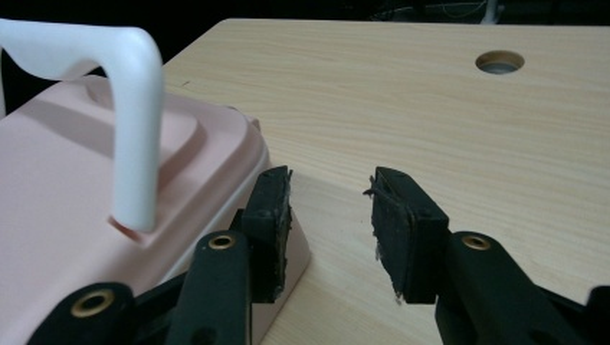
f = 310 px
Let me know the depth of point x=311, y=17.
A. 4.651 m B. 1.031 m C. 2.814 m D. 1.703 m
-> D
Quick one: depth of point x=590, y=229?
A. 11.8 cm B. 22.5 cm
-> B
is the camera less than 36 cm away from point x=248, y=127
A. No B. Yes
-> B
